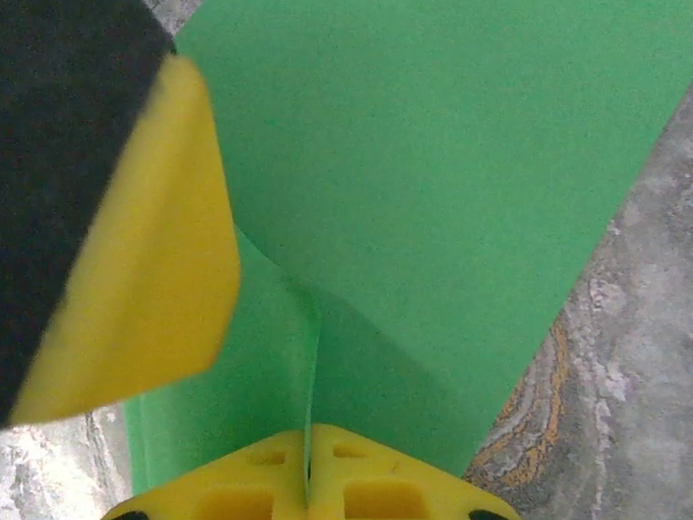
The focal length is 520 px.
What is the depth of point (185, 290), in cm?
5.7
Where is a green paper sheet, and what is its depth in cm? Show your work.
Position in the image: (441, 110)
Endpoints: (207, 0), (603, 228)
Apparent span = √((603 − 207)² + (228 − 0)²) = 457 px
Physical span ≈ 9.8 cm
Distance from the camera = focal length × physical span ÷ apparent span = 520 × 9.8 ÷ 457 = 11.2 cm
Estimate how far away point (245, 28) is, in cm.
11.7
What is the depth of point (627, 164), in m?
0.100
